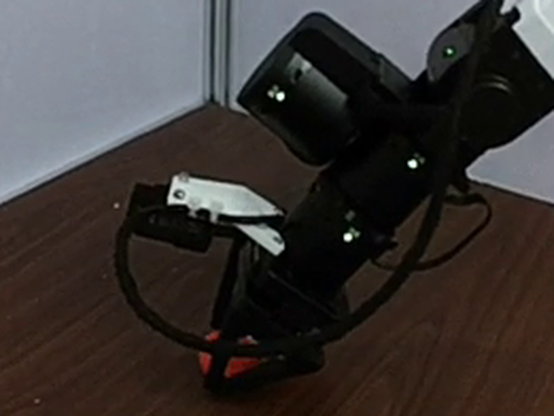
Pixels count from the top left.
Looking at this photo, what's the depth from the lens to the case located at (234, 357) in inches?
18.0 in.
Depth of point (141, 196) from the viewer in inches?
16.5 in.
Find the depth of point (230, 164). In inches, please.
30.9 in.
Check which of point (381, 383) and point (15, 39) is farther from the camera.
Point (15, 39).
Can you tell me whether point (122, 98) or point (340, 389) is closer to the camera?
Point (340, 389).
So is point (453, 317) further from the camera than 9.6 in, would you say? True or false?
True.
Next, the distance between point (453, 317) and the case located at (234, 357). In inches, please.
7.5 in.
